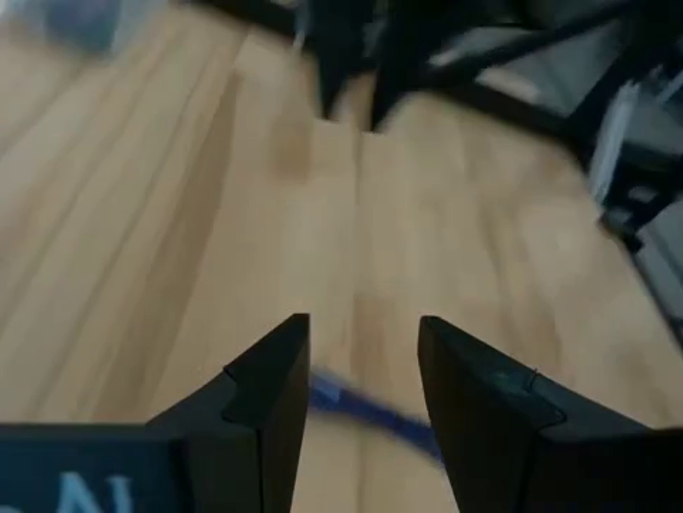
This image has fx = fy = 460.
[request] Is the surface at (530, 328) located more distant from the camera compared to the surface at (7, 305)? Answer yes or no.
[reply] yes
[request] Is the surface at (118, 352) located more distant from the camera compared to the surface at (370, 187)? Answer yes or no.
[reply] no
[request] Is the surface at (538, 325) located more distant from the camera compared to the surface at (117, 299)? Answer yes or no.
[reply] yes
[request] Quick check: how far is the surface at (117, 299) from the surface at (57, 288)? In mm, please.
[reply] roughly 32mm
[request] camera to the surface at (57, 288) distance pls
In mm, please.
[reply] roughly 253mm
